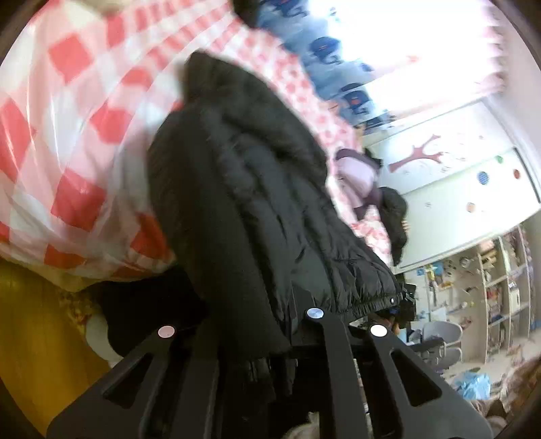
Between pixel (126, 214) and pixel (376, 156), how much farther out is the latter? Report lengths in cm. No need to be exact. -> 174 centimetres.
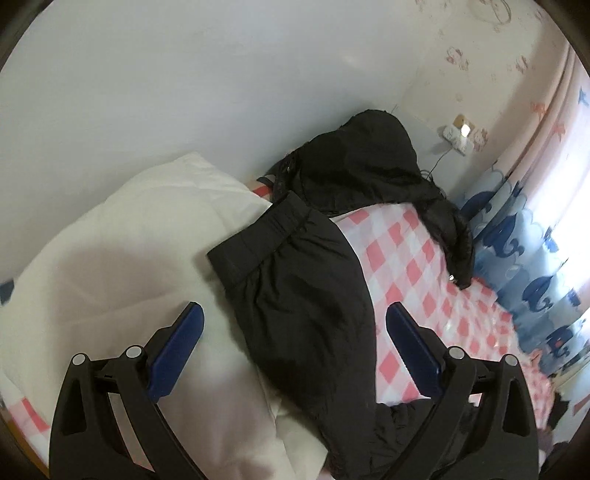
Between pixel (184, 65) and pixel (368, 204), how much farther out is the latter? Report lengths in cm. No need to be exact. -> 29 centimetres.
